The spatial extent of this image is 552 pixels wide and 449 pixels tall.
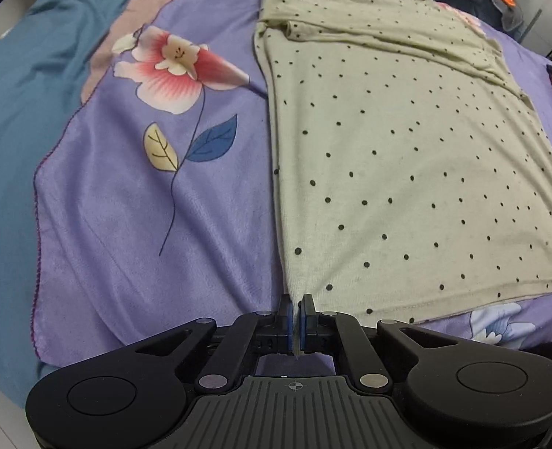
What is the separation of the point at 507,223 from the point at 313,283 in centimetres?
21.3

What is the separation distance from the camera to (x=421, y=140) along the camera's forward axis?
0.746 feet

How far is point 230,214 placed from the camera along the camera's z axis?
189 millimetres

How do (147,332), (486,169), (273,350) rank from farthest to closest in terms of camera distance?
1. (486,169)
2. (147,332)
3. (273,350)

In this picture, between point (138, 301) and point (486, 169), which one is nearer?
point (138, 301)

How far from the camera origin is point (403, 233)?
195 millimetres

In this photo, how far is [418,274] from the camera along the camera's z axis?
183 mm

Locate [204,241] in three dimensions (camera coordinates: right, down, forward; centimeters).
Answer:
(-4.8, 1.1, 18.0)

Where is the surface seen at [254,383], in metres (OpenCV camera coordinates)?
(-0.006, 0.039, 0.060)

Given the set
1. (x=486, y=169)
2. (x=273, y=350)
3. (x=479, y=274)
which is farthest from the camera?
(x=486, y=169)

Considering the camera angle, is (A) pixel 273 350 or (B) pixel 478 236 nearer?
(A) pixel 273 350

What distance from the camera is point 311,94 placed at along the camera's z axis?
23.7 centimetres

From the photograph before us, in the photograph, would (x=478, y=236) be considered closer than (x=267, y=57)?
Yes

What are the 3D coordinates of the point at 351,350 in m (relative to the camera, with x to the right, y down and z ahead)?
(0.022, 0.037, 0.073)

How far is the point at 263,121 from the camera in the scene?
0.737 ft

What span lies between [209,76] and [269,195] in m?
0.141

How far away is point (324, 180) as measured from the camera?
20.4 centimetres

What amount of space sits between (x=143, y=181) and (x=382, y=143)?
0.652 feet

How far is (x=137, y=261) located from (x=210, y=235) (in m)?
0.057

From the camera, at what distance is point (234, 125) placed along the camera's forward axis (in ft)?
0.716

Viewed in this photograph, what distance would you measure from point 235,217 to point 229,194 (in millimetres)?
18

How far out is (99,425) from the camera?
0.037m

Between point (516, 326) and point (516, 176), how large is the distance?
6.87 inches
